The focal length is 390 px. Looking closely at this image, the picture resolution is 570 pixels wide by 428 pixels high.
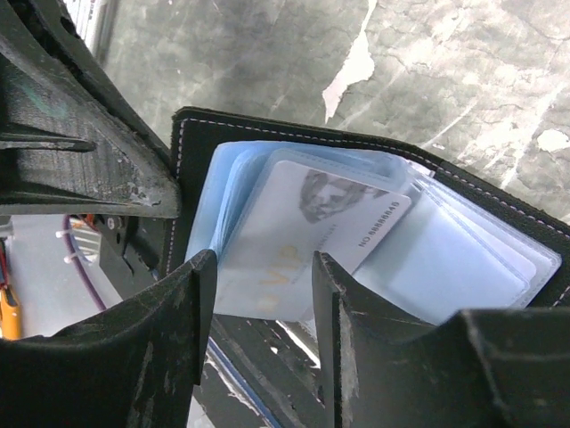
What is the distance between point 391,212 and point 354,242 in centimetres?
1.9

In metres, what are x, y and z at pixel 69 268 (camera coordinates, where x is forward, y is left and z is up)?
(0.452, 0.256, -0.065)

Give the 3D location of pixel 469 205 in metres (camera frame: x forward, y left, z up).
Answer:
(0.137, -0.065, 0.003)

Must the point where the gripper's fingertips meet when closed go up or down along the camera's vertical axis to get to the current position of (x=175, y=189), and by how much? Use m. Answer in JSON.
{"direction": "up", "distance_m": 0.026}

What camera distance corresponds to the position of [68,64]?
13.5 cm

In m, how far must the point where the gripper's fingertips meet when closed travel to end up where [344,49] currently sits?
0.098

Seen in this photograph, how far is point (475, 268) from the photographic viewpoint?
0.138m

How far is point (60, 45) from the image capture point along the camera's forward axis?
13.4cm

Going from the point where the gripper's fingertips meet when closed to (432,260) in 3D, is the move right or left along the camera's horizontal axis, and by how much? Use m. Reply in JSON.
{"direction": "right", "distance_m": 0.064}

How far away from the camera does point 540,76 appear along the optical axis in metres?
0.123

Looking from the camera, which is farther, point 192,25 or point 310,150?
point 192,25

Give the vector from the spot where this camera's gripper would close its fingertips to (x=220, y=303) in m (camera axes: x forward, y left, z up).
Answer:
(0.020, 0.020, -0.021)

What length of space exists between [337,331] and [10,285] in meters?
0.779

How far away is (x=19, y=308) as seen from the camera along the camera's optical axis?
25.83 inches

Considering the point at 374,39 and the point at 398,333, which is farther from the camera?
the point at 374,39

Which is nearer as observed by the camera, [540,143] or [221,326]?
[540,143]

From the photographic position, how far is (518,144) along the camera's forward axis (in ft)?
0.424

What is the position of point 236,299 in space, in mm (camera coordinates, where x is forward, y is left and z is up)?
(168, 21, -37)

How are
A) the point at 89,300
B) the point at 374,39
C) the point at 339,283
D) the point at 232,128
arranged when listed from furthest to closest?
the point at 89,300 > the point at 374,39 > the point at 232,128 > the point at 339,283

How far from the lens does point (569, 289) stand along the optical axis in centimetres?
12.2

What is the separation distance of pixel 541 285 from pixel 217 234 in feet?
0.362

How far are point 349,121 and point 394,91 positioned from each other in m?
0.024

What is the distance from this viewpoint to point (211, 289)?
13.6 centimetres

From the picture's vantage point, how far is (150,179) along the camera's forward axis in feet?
0.429

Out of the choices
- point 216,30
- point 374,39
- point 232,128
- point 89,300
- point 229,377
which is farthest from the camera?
point 89,300

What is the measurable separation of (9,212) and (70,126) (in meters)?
0.038

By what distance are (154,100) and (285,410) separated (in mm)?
226
